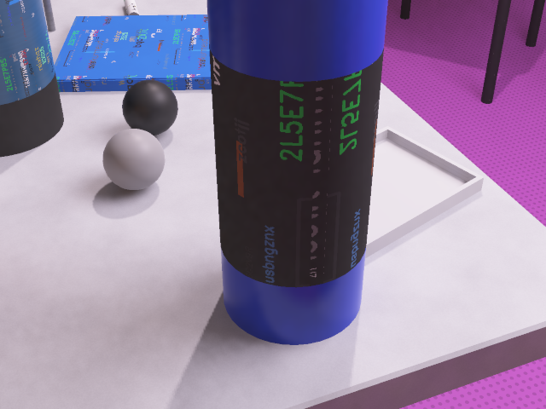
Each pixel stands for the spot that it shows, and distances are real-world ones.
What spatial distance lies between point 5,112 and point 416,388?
0.33 metres

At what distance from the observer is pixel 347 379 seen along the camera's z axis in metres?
0.38

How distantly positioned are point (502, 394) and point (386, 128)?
0.75 meters

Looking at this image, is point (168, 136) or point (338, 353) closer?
point (338, 353)

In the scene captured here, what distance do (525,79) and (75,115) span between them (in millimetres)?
1635

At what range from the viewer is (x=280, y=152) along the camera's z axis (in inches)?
12.82

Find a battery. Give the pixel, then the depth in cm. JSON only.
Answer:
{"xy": [130, 8], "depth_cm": 72.8}

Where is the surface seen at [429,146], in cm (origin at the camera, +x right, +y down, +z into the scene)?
(11.1, -4.1, 54.7)

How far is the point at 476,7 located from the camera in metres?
2.38

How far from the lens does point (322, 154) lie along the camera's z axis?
1.074 feet

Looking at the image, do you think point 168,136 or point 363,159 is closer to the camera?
point 363,159

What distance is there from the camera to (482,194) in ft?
1.64

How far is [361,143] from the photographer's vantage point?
33.7 centimetres

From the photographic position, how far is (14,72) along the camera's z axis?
0.51m

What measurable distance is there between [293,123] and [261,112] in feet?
0.04

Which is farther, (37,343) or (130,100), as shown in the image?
(130,100)

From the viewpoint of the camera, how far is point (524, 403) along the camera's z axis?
1.15 metres

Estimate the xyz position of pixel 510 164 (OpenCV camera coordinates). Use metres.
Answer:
(0.515, -0.088, 1.668)
